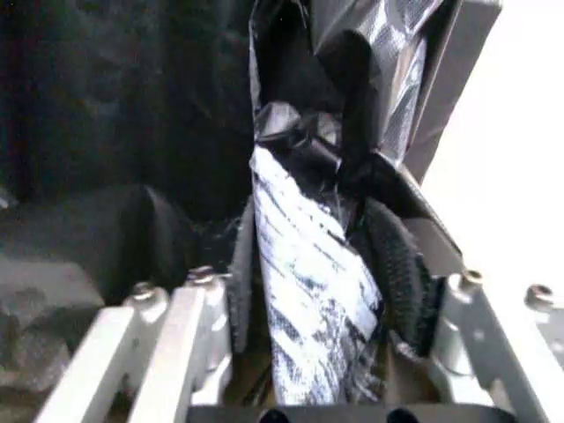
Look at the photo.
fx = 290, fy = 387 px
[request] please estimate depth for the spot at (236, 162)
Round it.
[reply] 18 centimetres.
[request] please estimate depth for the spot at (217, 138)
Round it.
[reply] 17 centimetres.
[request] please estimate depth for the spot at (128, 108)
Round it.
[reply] 16 centimetres.
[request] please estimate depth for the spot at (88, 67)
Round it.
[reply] 16 centimetres.
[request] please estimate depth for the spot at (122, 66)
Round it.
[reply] 16 centimetres.
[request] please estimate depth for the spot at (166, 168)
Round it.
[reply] 17 centimetres.
